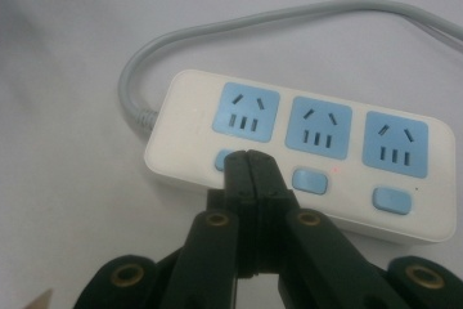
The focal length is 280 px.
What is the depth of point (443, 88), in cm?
19.8
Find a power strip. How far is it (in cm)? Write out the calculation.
Pixel: (365, 156)
Endpoints: (156, 125), (455, 188)
Size in the image = sqrt((455 - 156)**2 + (188 - 125)**2) = 306 px
Real size ~ 16.4 cm
Depth = focal length * real size / size in the image = 280 * 16.4 / 306 = 15.0 cm
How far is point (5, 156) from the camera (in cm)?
19.1
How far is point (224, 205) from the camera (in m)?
0.083
